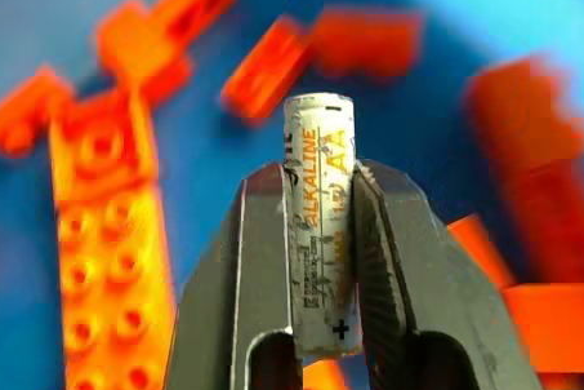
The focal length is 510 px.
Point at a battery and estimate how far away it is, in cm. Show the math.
Position in the image: (321, 158)
Edges: (317, 93), (325, 356)
Span in pixels = sqrt((325 - 317)^2 + (356 - 93)^2) = 263 px
Physical span ≈ 4.6 cm
Distance = focal length * physical span / span in pixels = 510 * 4.6 / 263 = 8.9 cm
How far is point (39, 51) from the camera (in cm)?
17.4
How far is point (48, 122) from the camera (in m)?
0.175
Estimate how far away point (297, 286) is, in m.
0.087
